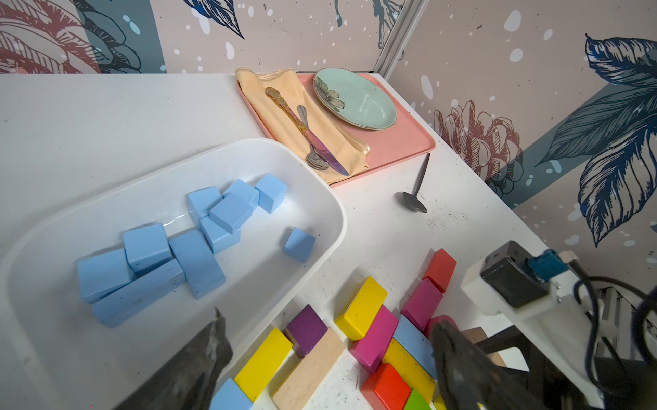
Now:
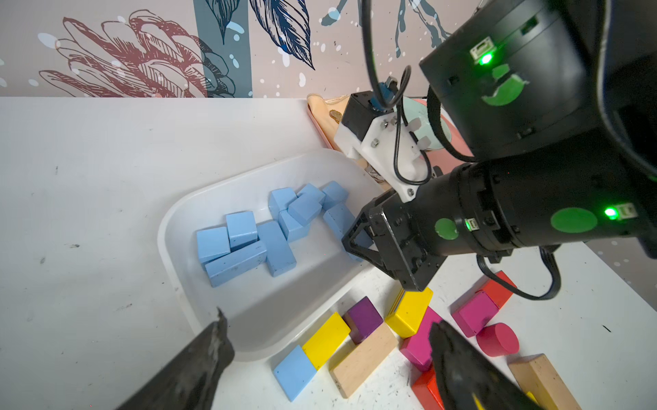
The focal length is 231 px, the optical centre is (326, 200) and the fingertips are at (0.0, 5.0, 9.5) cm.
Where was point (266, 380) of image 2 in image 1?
out of view
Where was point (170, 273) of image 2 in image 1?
[15, 338]
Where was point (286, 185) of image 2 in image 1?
[208, 183]
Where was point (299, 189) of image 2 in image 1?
[226, 188]
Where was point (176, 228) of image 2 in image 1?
[32, 265]
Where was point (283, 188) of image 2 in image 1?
[204, 188]
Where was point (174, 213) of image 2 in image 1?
[25, 246]
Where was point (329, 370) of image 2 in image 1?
[269, 396]
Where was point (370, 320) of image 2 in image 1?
[313, 331]
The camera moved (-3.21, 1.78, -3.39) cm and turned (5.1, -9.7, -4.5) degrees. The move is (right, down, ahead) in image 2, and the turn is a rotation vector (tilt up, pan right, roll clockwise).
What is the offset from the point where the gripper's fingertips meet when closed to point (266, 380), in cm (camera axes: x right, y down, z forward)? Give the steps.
In image 1: out of view, so can't triangulate
Depth by eye ≈ 21.2 cm
Right of the camera ≈ -5.5 cm
Down from the camera ≈ 15.6 cm
Offset = (right, down, depth) - fingertips = (-5.5, 15.6, 21.2) - (0.0, 5.0, 9.5) = (-5.5, 10.6, 11.7) cm
Would the fingertips close on that exact spot? no
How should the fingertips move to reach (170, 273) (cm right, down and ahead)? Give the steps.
In image 1: (15, 338)
Lens distortion: small
Corrected for the turn = (15, 338) rotated by (-5.1, 9.7, 4.5) degrees = (86, 318)
Disparity in x = 86 - 170 = -84 px
Pixels from centre = 86 - 326 = -240 px
Depth = (focal length * move right - pixels from centre * move ahead) / disparity = (231 * (-3.21) - (-240) * (-3.39)) / (-84) = (-741.51 - 813.6) / (-84) = -1555.11 / (-84) = 18.5 cm
Right of the camera ≈ -12.5 cm
Down from the camera ≈ 5.5 cm
Offset = (right, down, depth) - fingertips = (-12.5, 5.5, 18.5) - (0.0, 5.0, 9.5) = (-12.5, 0.5, 9.0) cm
Would the fingertips close on that exact spot? no
